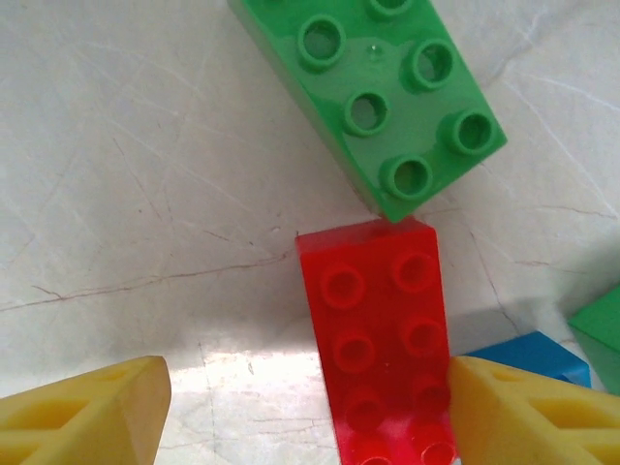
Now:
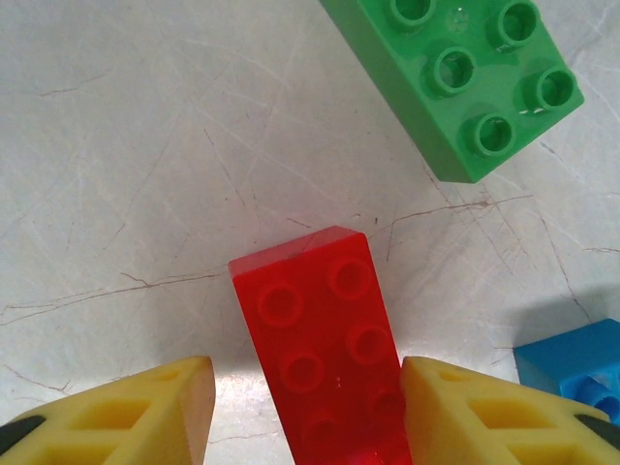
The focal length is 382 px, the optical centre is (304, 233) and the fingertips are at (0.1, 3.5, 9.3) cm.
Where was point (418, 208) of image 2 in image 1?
[341, 221]
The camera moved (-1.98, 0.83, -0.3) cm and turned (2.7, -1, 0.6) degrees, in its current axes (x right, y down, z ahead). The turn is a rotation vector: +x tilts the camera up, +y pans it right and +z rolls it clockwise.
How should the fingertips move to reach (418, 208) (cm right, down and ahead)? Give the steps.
Same point in image 1: (341, 221)
Lens distortion: small
Without the rotation = (341, 221) rotated by (-2.7, 1, -0.6) degrees = (348, 239)
Parallax in x = 348 - 418 = -70 px
Pixels from centre = 348 - 304 = 44 px
Depth = (focal length · move right - pixels from centre · move ahead) / parallax = (382 · (-1.98) - 44 · (-0.3)) / (-70) = (-756.36 - (-13.2)) / (-70) = -743.16 / (-70) = 10.6 cm
Right of the camera = (x - centre x) · depth / focal length = (418 - 304) · 10.6 / 382 = 3.2 cm
Down from the camera = (y - centre y) · depth / focal length = (208 - 233) · 10.6 / 382 = -0.7 cm
From the fingertips = (right, down, depth) - fingertips = (3.2, -0.7, 10.6) - (0.1, 3.5, 9.3) = (3.1, -4.2, 1.3) cm
Is that point where the fingertips would close? no
